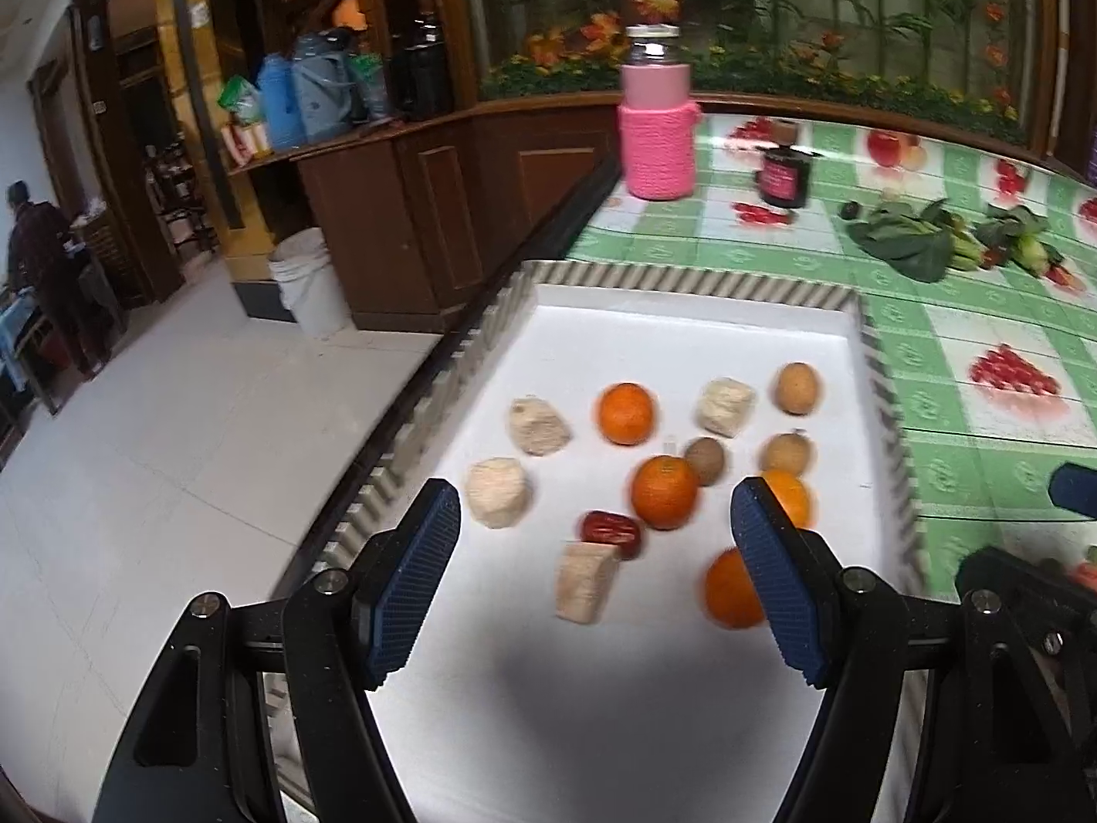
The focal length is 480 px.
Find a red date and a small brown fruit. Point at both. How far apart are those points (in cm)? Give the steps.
Red date: pixel (598, 528), depth ≈ 18.6 cm
Small brown fruit: pixel (800, 388), depth ≈ 22.7 cm
Offset in the image plane ≈ 11.6 cm
Depth offset = 22.7 - 18.6 = 4.1 cm
Distance = √(offset in the image plane² + depth offset²) = √(11.6² + 4.1²) = 12.3 cm
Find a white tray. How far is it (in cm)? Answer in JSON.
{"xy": [649, 730], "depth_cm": 13.1}
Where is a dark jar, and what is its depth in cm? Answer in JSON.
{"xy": [782, 180], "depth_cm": 44.1}
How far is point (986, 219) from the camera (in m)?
0.439
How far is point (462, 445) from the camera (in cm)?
24.3
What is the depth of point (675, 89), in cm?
41.1
